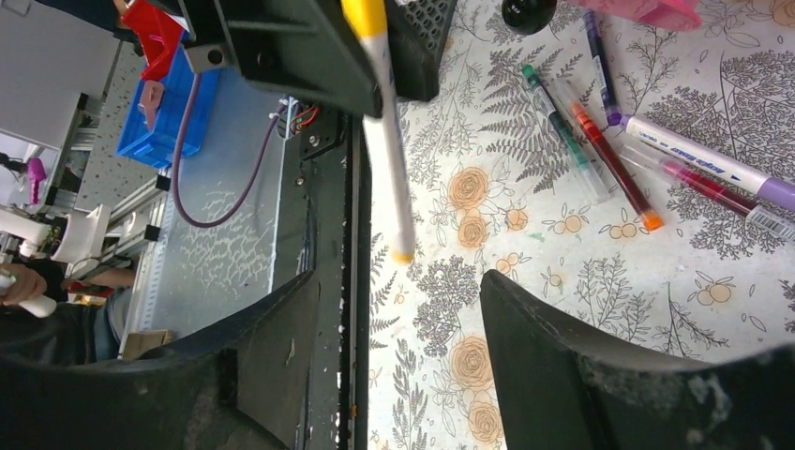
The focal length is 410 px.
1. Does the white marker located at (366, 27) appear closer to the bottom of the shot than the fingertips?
no
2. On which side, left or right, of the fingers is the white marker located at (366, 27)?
left
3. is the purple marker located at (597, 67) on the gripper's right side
yes
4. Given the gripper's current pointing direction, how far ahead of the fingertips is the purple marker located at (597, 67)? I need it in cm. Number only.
21.3
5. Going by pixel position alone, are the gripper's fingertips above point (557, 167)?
no
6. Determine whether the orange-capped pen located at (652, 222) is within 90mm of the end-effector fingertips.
no
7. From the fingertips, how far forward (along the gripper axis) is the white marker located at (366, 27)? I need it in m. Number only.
0.046
